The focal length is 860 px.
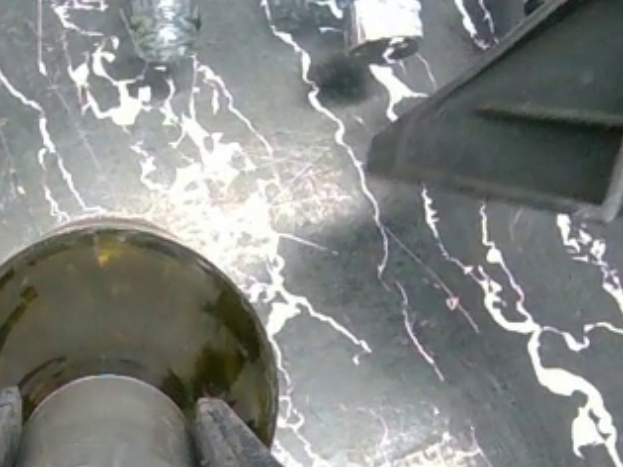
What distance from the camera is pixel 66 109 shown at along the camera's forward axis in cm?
42.3

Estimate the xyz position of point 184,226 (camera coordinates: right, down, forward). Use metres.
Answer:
(-0.063, -0.004, 0.426)

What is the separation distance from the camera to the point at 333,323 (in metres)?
0.435

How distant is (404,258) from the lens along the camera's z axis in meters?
0.449

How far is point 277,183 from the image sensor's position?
1.447 ft

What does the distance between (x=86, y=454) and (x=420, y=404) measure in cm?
34.3

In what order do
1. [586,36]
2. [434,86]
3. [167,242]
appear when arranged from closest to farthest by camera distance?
[167,242] → [586,36] → [434,86]

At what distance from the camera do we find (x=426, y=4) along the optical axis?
47.5 cm

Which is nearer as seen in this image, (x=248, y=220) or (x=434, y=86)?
(x=248, y=220)

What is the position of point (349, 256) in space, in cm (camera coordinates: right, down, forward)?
(1.7, 1.2, 44.3)

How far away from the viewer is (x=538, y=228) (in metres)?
0.468

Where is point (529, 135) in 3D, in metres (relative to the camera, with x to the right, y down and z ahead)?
(0.055, -0.025, 0.245)

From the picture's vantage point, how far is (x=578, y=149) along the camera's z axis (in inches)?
9.38

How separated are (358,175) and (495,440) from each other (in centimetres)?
14.8

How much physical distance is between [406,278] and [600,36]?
0.223 metres

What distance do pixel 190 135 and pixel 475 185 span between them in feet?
0.702

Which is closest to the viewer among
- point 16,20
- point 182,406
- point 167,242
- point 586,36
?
point 182,406

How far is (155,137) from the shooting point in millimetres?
431

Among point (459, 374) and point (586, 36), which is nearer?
point (586, 36)

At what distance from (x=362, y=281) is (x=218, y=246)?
0.243ft

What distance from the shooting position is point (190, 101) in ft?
1.437

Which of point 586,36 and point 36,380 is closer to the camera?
point 36,380
